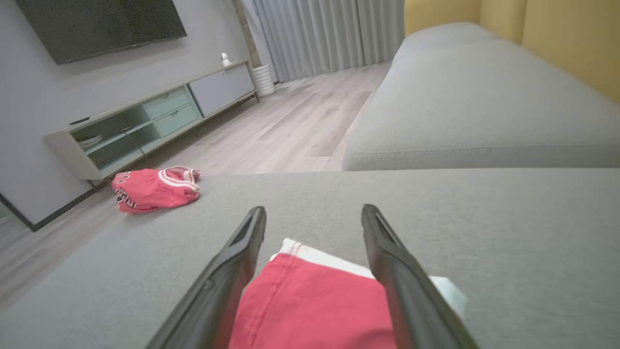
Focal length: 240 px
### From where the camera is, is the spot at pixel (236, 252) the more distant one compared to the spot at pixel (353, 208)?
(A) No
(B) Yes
A

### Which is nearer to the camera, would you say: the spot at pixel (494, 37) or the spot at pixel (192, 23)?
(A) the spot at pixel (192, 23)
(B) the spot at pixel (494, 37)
B

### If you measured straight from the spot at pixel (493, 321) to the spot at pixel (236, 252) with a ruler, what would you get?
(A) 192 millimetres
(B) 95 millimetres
A

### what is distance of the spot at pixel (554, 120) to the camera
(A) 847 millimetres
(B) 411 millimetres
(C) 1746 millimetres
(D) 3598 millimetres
B

